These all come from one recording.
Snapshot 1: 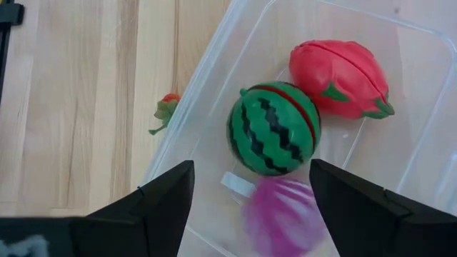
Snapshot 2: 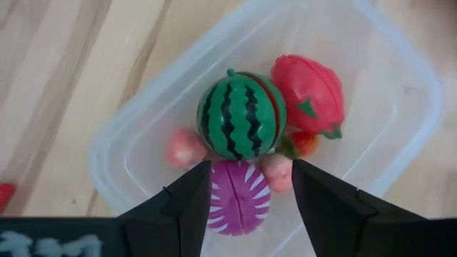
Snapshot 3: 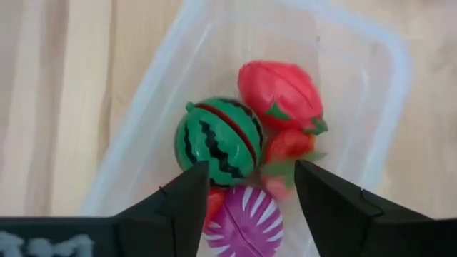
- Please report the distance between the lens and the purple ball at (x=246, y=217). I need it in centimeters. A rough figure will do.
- 15 cm.
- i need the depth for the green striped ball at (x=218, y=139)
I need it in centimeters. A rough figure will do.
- 14 cm.
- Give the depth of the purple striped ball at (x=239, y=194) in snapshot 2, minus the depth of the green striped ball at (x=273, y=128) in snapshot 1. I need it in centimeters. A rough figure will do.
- 2 cm.
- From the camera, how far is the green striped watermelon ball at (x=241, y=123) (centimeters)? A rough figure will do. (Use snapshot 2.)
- 14 cm.
